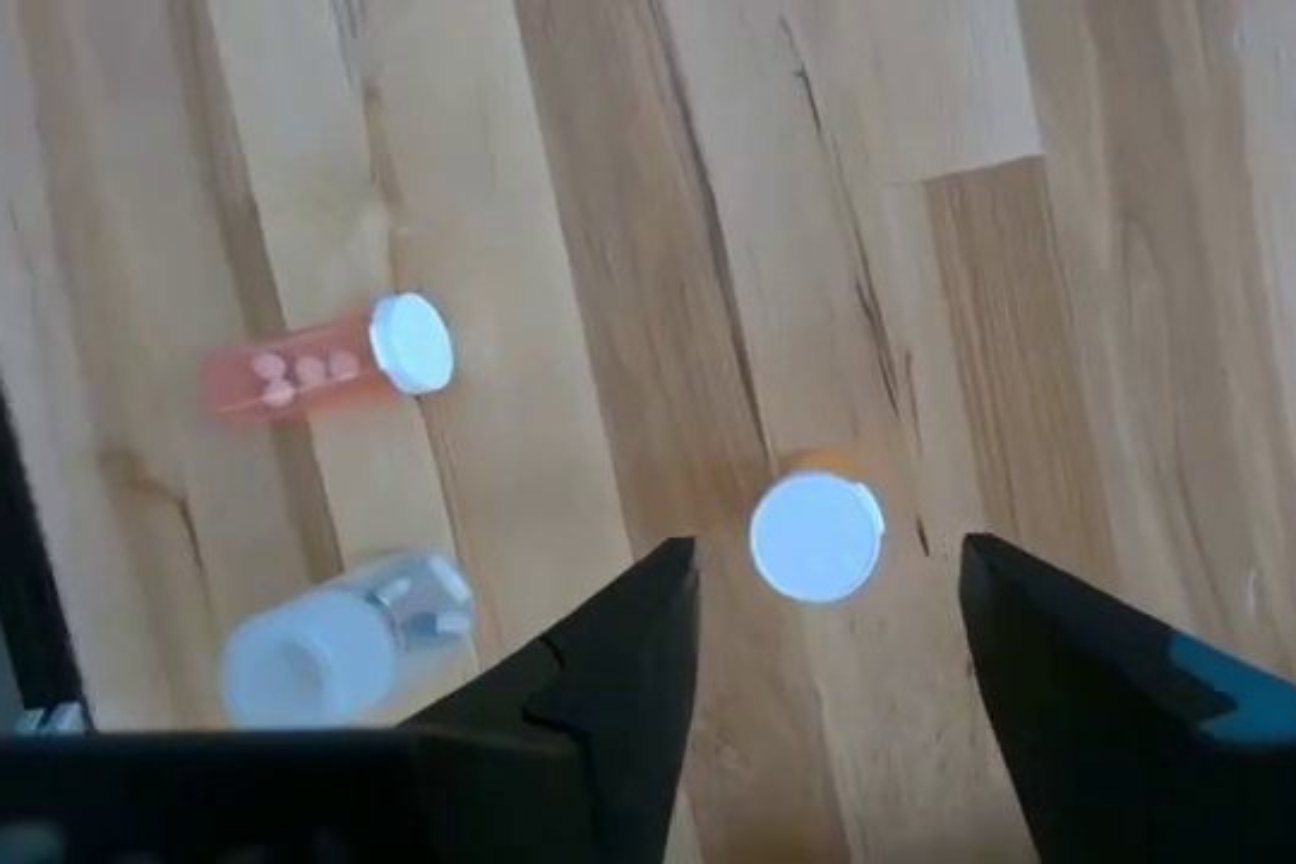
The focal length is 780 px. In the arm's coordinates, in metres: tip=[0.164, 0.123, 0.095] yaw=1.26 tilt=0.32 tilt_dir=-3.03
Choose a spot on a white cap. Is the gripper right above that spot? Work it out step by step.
White cap: at (814, 529)
Spot straight below the gripper: (853, 510)
Gap right in the image ~ -0.007 m
Gap up in the image ~ -0.004 m
Image right, in the arm's axes = (cos(yaw), sin(yaw)) = (cos(1.26), sin(1.26)) = (0.306, 0.952)
Image up, in the arm's axes = (-sin(yaw), cos(yaw)) = (-0.952, 0.306)
Move = gap right * image right + gap up * image up = -0.007 * (0.306, 0.952) + (-0.004) * (-0.952, 0.306) = (0.002, -0.008) m
Goal = tip + move = (0.164, 0.123) + (0.002, -0.008) = (0.166, 0.115) m
Distance to move = sqrt(0.002**2 + (-0.008)**2) = 0.008 m
Lined up (within 0.02 m)? 0.008 < 0.02, so yes
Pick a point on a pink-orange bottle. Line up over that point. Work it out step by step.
Pink-orange bottle: at (382, 351)
Spot straight below the gripper: (853, 510)
Gap right in the image ~ -0.121 m
Gap up in the image ~ 0.033 m
Image right, in the arm's axes = (cos(yaw), sin(yaw)) = (cos(1.26), sin(1.26)) = (0.306, 0.952)
Image up, in the arm's axes = (-sin(yaw), cos(yaw)) = (-0.952, 0.306)
Move = gap right * image right + gap up * image up = -0.121 * (0.306, 0.952) + 0.033 * (-0.952, 0.306) = (-0.068, -0.105) m
Goal = tip + move = (0.164, 0.123) + (-0.068, -0.105) = (0.096, 0.018) m
Distance to move = sqrt((-0.068)**2 + (-0.105)**2) = 0.125 m
Lined up before the move (within 0.02 m)? 0.125 >= 0.02, so no
